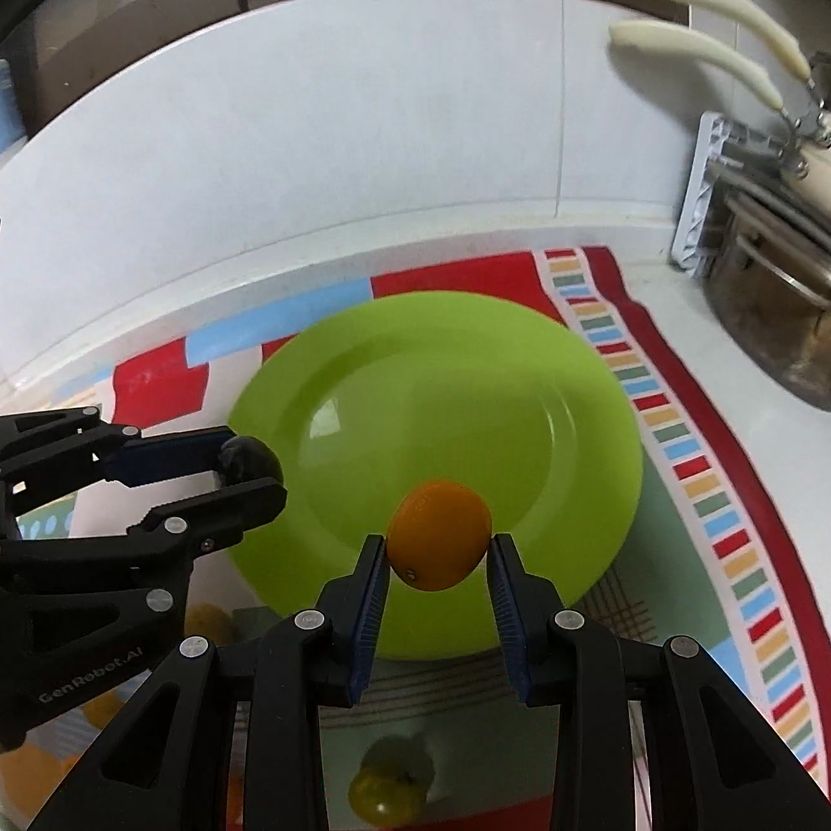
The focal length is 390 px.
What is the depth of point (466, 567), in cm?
10.8
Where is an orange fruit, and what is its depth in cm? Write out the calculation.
Position in the image: (440, 529)
Edge pixels: (408, 584), (467, 488)
Span in pixels = √((467 − 408)² + (584 − 488)²) = 113 px
Real span ≈ 3.3 cm
Depth = focal length × real span ÷ span in pixels = 390 × 3.3 ÷ 113 = 11.4 cm
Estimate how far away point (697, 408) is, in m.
0.212
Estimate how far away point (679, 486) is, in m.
0.183
